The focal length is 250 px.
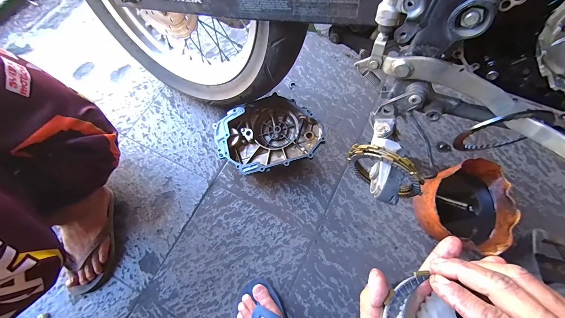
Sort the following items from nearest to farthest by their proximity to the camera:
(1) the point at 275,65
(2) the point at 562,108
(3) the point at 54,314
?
(2) the point at 562,108 → (1) the point at 275,65 → (3) the point at 54,314

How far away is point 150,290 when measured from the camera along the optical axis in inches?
22.36

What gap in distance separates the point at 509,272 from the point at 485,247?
0.44 metres

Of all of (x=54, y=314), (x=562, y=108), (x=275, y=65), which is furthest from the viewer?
(x=54, y=314)

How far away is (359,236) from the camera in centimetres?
60.9

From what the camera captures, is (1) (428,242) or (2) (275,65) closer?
(2) (275,65)

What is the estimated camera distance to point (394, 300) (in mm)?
232

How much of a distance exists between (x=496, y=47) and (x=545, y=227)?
0.54m

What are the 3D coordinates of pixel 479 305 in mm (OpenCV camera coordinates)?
(149, 110, 187)

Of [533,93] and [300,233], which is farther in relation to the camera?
[300,233]

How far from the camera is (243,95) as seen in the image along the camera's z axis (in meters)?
0.59

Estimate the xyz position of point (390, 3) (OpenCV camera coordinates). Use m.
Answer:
(0.120, -0.174, 0.276)

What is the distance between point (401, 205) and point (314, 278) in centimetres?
28.6

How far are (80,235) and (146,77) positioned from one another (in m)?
0.48

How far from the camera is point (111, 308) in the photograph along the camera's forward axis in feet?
1.82

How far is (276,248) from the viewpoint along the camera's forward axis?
1.970 ft

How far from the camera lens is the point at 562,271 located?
1.844 feet

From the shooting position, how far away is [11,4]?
3.142 feet

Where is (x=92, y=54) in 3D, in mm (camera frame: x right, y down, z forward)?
(-615, -339, 799)

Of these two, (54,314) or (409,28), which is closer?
(409,28)

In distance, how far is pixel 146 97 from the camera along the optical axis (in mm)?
749

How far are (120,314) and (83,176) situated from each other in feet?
1.05

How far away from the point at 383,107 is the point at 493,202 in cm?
46.0
